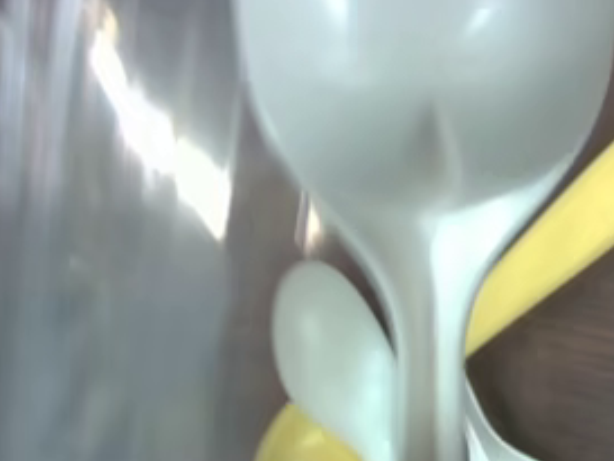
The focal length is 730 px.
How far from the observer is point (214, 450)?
24.1 centimetres

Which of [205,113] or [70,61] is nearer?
[205,113]

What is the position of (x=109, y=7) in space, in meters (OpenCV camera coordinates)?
(-0.063, -0.073, 0.256)

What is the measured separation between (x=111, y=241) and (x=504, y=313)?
0.444 ft

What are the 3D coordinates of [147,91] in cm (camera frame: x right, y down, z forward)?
(-5.0, -4.5, 25.0)

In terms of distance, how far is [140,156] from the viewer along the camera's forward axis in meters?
0.252

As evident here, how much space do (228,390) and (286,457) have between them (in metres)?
0.034

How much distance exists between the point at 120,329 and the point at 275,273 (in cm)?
6.0

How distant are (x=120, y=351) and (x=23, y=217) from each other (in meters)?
0.059

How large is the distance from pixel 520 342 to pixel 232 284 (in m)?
0.093

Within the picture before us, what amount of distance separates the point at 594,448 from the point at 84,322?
0.564 ft

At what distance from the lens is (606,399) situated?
19.4cm

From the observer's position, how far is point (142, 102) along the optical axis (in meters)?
0.251

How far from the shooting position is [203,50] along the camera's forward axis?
0.795ft

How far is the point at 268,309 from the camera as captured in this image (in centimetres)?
23.3

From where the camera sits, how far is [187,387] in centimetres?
24.5

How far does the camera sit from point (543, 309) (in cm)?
20.1

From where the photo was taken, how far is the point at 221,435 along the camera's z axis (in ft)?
0.788

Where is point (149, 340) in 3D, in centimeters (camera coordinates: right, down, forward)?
(-5.1, 3.7, 25.1)
